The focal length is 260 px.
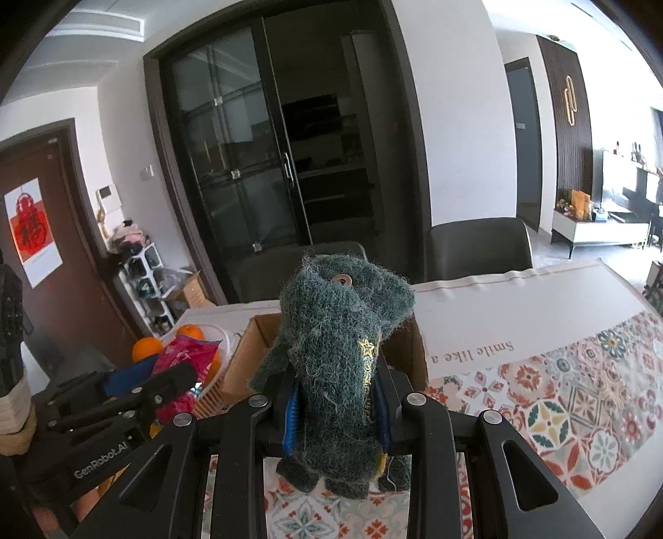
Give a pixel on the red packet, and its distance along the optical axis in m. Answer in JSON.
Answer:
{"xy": [182, 357], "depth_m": 0.146}

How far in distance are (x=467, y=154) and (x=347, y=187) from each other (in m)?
2.05

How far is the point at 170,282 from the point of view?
1.50 metres

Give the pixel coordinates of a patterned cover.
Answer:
(580,394)

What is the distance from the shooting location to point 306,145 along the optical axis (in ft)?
9.31

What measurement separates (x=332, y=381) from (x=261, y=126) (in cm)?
153.6

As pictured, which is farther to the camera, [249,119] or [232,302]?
[232,302]

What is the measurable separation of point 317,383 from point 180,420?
50mm

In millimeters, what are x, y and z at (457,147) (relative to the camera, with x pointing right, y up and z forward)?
(656, 737, 1113)

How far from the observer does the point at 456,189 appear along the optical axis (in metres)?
1.24

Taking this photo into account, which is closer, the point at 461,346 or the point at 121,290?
the point at 461,346

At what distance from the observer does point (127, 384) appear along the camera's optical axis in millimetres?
126

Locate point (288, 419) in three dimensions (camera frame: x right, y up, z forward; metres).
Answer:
(-0.015, -0.043, 0.073)

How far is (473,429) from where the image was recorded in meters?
0.07

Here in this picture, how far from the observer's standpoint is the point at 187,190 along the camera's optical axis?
1.42m

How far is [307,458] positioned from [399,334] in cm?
29.9

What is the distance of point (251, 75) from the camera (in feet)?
3.41

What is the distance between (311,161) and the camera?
9.681 feet

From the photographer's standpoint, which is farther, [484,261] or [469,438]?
[484,261]
